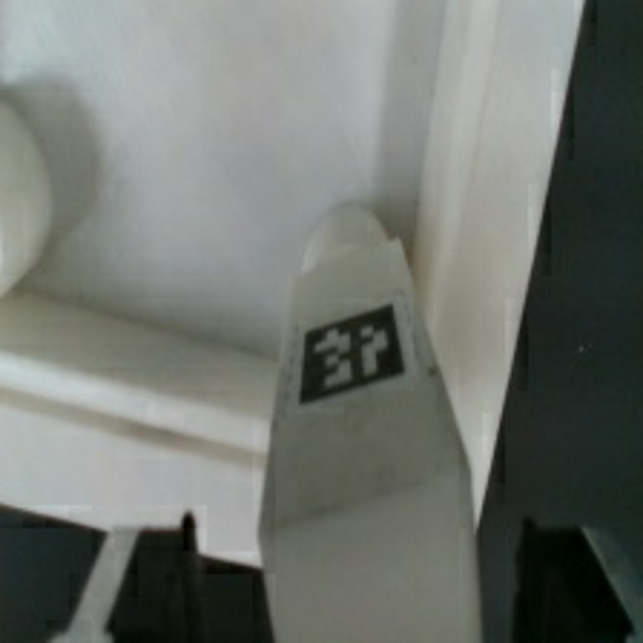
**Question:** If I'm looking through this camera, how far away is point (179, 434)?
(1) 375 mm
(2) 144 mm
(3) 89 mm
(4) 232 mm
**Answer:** (2)

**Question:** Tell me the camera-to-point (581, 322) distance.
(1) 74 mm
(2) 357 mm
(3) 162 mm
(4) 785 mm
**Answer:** (3)

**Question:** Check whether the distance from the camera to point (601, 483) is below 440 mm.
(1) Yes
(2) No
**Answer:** (1)

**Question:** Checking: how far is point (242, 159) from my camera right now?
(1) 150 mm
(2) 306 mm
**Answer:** (1)

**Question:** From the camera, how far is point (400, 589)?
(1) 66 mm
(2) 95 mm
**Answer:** (1)

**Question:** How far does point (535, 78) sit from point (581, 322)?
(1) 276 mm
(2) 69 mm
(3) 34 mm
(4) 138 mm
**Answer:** (2)

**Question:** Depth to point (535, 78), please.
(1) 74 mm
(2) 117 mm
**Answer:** (2)

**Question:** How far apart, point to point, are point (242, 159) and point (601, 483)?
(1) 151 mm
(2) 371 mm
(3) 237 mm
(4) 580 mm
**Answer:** (1)

